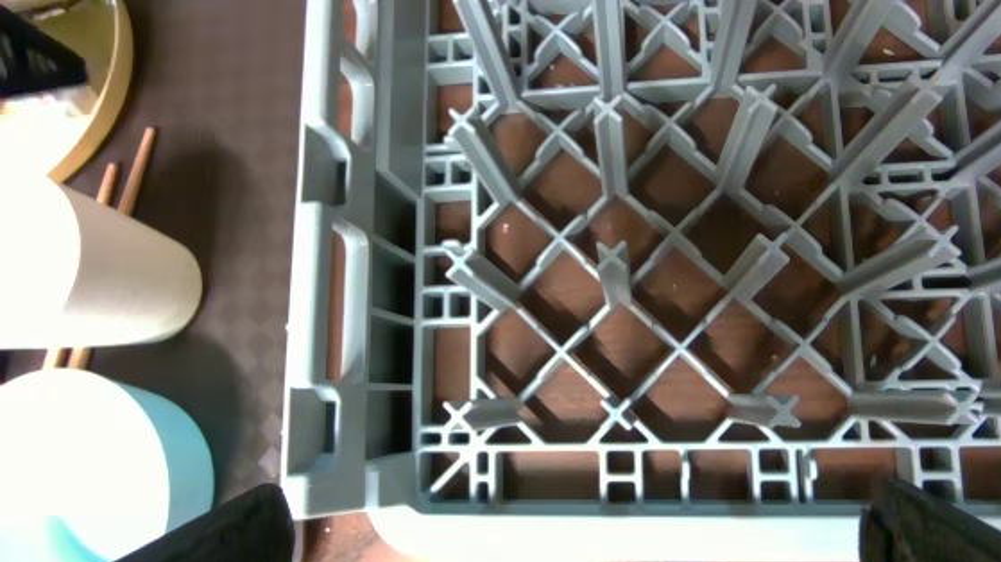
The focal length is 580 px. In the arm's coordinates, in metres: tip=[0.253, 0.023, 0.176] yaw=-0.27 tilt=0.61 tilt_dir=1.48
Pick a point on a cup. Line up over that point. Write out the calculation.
Cup: pixel (90, 269)
Where the gripper would land: (616, 459)
Gap right in the image ~ -0.210 m
Gap up in the image ~ 0.077 m
Image right, in the arm's axes = (cos(yaw), sin(yaw)) = (cos(-0.27), sin(-0.27)) = (0.964, -0.267)
Image up, in the arm's axes = (-sin(yaw), cos(yaw)) = (0.267, 0.964)
Move = gap right * image right + gap up * image up = -0.210 * (0.964, -0.267) + 0.077 * (0.267, 0.964) = (-0.182, 0.130) m
Goal = tip + move = (0.253, 0.023) + (-0.182, 0.130) = (0.071, 0.153) m
Distance to move = sqrt((-0.182)**2 + 0.130**2) = 0.224 m
Lined up before the move (within 0.02 m)? 0.224 >= 0.02, so no
